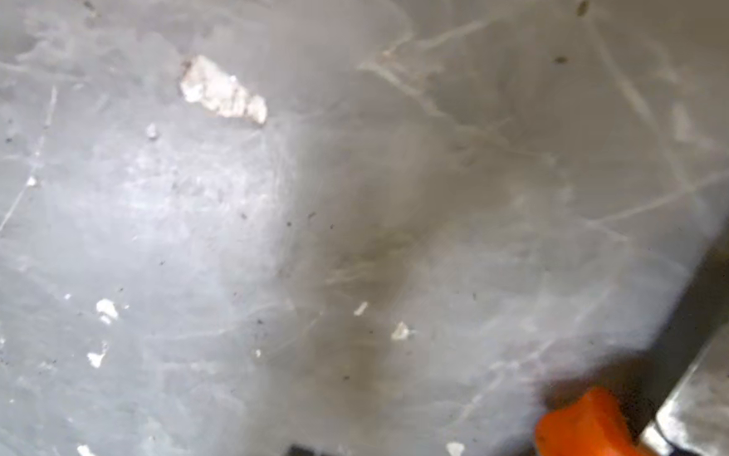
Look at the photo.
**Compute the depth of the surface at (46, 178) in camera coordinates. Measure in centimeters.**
~10 centimeters

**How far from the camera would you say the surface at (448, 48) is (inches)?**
~3 inches

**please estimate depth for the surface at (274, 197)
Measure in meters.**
~0.10 meters

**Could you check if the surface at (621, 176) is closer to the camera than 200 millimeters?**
yes

